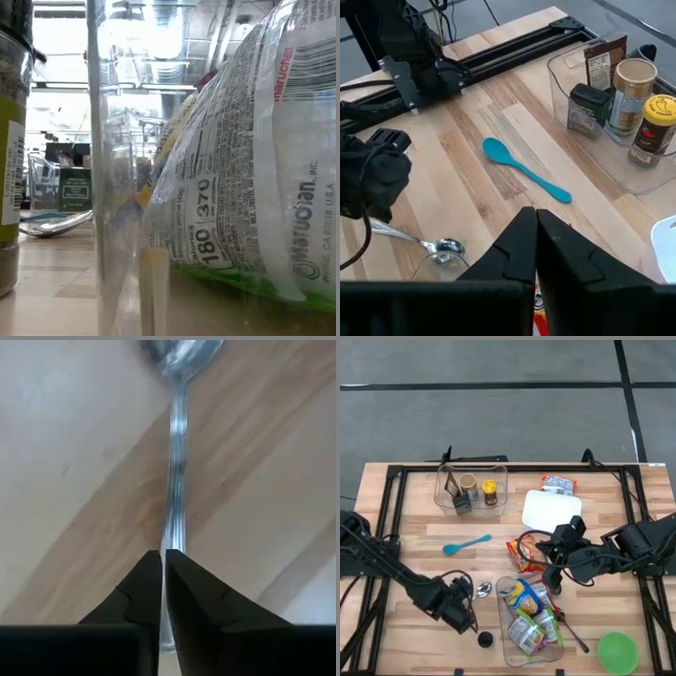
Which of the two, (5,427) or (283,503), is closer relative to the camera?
(5,427)

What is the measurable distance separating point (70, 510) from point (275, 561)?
9.8 centimetres

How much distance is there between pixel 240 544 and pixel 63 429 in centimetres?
9.3

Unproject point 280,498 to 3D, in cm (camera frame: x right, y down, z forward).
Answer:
(5.0, -0.4, 14.2)

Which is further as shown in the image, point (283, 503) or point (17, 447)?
point (283, 503)

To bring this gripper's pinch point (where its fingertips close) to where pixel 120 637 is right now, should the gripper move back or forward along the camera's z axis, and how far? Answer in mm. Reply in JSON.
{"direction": "back", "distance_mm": 76}

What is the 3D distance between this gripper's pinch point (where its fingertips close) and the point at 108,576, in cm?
4.0

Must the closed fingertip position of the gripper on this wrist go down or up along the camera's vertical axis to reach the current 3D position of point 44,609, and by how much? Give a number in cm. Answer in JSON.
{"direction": "down", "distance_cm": 2.7}

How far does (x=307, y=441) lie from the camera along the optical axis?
0.139 meters

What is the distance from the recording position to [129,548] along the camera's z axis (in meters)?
0.136

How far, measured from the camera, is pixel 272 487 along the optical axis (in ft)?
0.461

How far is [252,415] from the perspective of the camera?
133mm

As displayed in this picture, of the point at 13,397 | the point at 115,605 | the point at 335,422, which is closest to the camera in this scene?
the point at 115,605

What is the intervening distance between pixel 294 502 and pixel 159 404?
0.246ft

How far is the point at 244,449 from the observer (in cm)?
13.5

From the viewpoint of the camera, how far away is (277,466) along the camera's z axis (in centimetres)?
13.9

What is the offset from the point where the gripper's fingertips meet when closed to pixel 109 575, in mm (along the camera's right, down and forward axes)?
(-26, 11, 27)

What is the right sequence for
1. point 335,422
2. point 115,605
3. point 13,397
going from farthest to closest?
point 335,422 → point 13,397 → point 115,605

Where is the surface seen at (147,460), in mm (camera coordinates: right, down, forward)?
(-9, -21, 130)

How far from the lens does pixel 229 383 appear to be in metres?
0.129

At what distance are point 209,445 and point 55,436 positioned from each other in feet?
0.215

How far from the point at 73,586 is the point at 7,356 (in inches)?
3.96

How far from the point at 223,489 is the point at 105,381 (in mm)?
68

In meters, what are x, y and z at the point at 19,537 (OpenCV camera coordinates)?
(-0.066, 0.013, 0.127)

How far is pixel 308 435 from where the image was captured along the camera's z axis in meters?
0.139

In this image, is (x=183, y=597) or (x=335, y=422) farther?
(x=335, y=422)

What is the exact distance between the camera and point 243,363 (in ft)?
0.422
